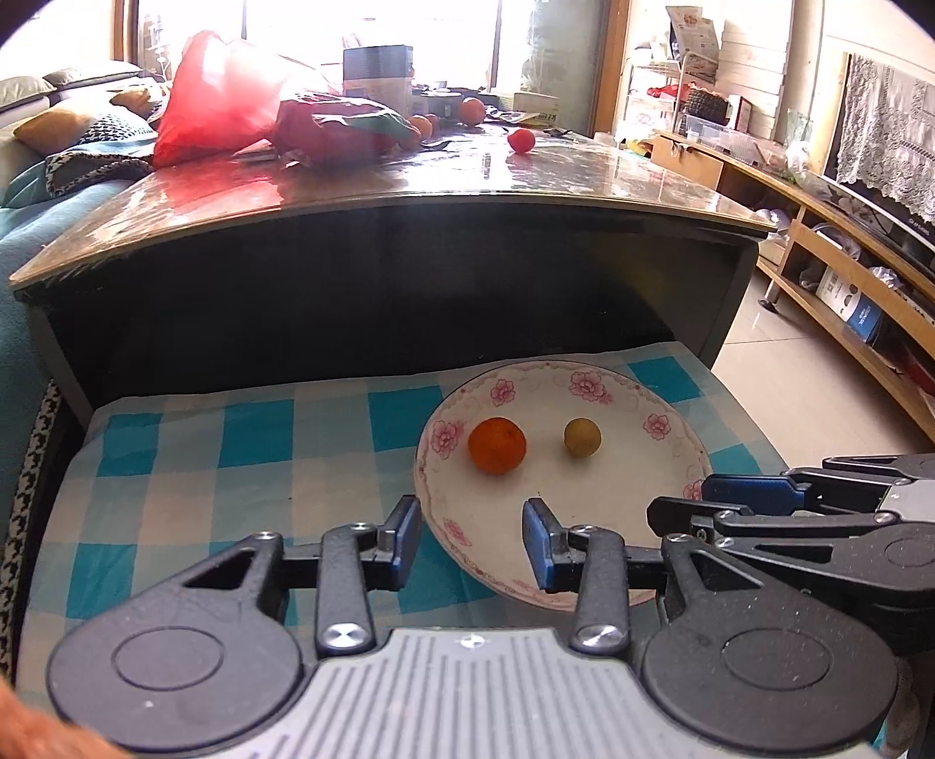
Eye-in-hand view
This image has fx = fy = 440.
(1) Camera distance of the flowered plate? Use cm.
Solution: 29.9
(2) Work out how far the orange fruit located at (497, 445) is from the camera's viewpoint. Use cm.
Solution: 25.6
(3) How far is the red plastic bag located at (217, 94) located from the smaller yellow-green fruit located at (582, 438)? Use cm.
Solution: 58.8
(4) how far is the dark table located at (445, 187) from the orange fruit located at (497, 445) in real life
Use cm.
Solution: 16.3
